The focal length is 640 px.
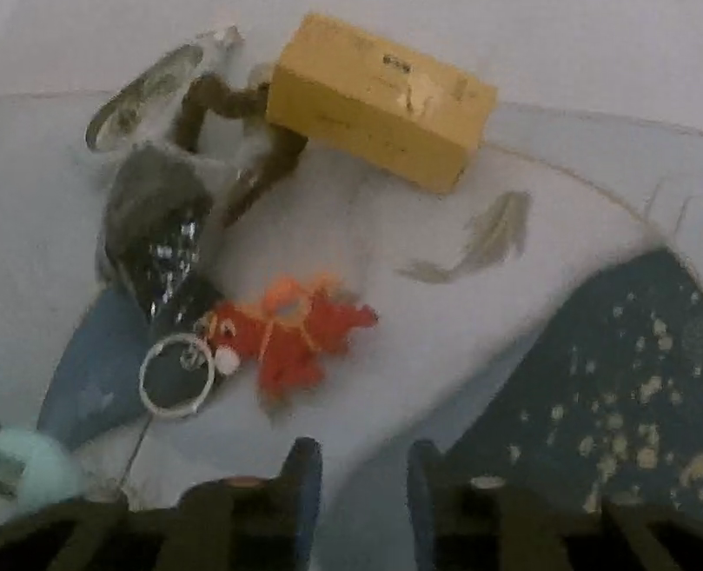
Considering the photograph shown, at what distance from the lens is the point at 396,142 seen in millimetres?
207

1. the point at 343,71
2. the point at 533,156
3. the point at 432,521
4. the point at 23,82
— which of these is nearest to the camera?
the point at 432,521

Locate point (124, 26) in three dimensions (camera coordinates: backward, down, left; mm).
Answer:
(-337, -150, 131)

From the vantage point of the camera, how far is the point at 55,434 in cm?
21.5

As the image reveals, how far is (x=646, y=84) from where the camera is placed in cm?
23.2

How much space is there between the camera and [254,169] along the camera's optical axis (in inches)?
8.75

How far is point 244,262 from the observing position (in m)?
0.232

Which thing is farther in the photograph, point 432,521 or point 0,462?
point 0,462

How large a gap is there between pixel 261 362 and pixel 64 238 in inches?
4.78

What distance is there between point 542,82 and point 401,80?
75 millimetres

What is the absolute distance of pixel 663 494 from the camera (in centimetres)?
16.0

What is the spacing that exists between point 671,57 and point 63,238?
27.1cm

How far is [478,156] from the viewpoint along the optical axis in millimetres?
232

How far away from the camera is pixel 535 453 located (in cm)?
17.6

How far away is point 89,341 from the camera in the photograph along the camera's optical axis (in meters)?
0.231

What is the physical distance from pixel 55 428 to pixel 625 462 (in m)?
0.193

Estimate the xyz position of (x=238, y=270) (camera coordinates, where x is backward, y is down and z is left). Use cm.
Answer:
(-23.1, -0.5, 4.1)

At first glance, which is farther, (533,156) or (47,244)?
(47,244)

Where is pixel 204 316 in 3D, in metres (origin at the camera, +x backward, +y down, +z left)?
(-0.220, 0.011, 0.051)

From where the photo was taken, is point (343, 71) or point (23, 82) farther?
point (23, 82)

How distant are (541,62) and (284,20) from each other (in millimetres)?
129

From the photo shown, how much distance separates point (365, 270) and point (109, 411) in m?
0.102

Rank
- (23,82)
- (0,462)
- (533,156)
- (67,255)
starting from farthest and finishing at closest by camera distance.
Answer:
(23,82) > (67,255) > (533,156) > (0,462)
